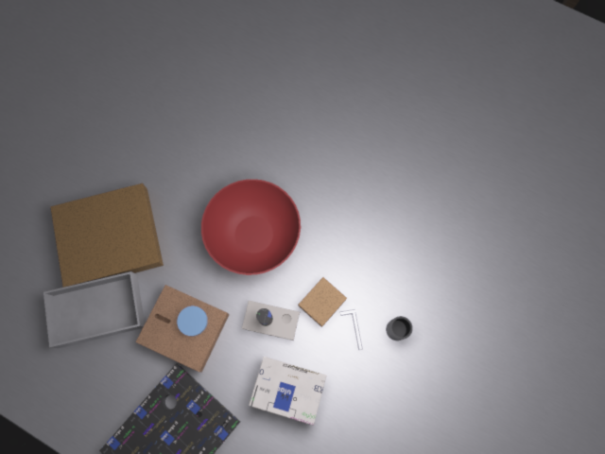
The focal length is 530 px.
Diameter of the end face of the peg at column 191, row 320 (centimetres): 4.7 cm
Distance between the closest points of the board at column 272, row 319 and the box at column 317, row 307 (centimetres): 0.6 cm
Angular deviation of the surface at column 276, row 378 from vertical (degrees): 90 deg
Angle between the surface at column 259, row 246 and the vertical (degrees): 89 deg
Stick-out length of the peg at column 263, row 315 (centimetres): 5.0 cm
